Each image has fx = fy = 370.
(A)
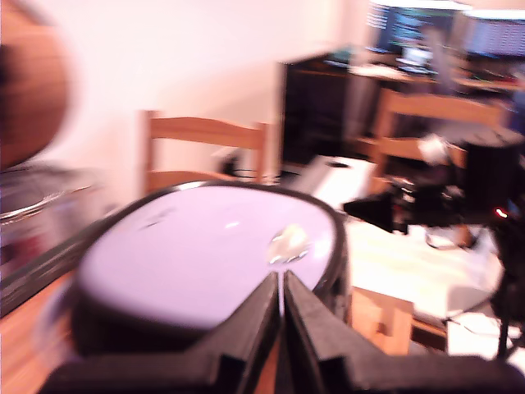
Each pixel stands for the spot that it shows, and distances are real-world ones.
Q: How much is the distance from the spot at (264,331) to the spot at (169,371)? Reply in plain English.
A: I get 1.6 inches.
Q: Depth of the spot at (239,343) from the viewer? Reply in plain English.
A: About 3.3 inches.
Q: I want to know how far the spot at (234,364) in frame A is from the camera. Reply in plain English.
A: Close to 2.6 inches.
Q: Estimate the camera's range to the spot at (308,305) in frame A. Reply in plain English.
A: The depth is 4.0 inches.
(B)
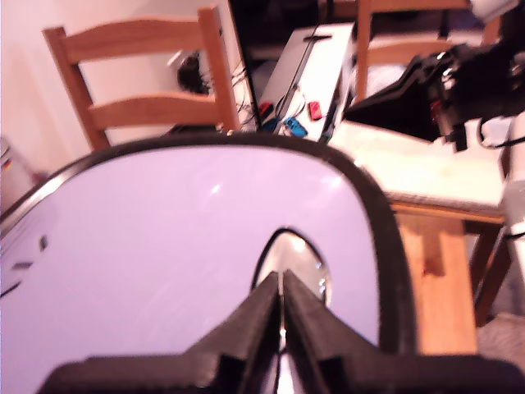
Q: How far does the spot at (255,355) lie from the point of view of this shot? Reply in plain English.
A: Estimated at 3.2 inches.
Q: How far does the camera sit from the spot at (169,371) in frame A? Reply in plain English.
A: Depth: 2.2 inches.
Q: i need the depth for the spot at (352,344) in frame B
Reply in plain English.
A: It's about 3.2 inches away.
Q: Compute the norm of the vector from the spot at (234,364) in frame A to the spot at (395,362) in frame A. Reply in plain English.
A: Looks like 1.1 inches.
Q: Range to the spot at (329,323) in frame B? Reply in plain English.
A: That's 3.6 inches.
